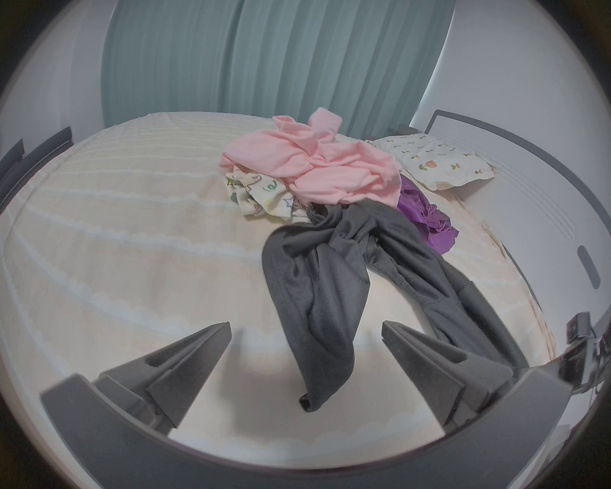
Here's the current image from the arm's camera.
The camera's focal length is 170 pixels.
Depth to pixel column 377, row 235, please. 182 mm
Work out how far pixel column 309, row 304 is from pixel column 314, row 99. 1505 mm
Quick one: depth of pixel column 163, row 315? 97 mm
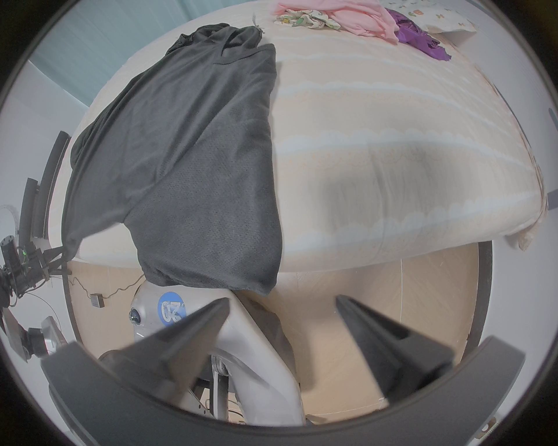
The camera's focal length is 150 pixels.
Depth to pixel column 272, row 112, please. 116 mm
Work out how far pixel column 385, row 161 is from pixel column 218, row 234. 140 mm
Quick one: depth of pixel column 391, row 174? 97 mm
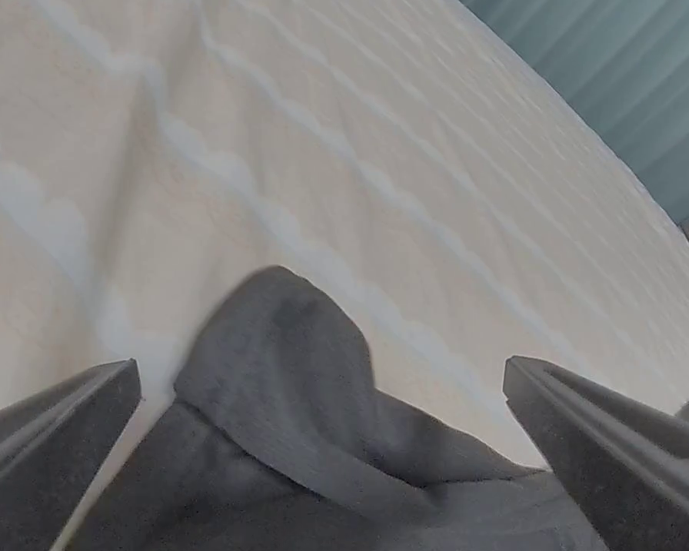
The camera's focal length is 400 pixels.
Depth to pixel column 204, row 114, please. 165 mm
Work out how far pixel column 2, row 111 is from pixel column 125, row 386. 112 mm
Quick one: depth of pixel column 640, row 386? 305 mm
